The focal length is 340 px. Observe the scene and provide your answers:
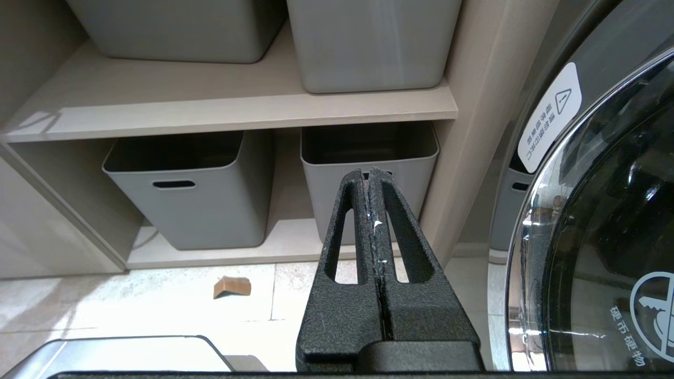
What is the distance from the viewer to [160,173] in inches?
24.22

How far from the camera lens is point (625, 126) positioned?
0.724 ft

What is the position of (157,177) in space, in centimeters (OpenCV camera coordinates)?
(-33.7, -2.3, 62.4)

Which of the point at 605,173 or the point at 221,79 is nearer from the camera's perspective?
the point at 605,173

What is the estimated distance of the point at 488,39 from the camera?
39.7cm

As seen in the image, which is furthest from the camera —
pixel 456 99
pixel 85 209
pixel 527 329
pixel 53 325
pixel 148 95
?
pixel 53 325

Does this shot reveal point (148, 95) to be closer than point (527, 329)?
No

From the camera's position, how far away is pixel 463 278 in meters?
0.779

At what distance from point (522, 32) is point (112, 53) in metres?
0.700

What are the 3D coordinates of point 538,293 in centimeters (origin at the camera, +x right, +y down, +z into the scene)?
(19.8, 10.4, 33.7)

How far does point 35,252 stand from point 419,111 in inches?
34.31

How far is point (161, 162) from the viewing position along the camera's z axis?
2.550ft

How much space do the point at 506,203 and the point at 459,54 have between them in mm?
238

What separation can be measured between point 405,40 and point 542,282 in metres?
0.353

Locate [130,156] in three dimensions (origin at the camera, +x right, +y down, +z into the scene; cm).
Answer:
(-42.4, -6.8, 68.6)

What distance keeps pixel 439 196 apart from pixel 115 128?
55.9 centimetres

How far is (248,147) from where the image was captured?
2.275 feet

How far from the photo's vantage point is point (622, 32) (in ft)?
0.709

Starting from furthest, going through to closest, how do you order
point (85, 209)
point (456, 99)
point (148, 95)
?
1. point (85, 209)
2. point (148, 95)
3. point (456, 99)

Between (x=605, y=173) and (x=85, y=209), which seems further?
(x=85, y=209)

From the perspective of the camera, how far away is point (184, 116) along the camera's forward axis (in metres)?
0.538

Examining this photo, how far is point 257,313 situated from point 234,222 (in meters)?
0.218

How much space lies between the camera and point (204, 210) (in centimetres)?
70.9
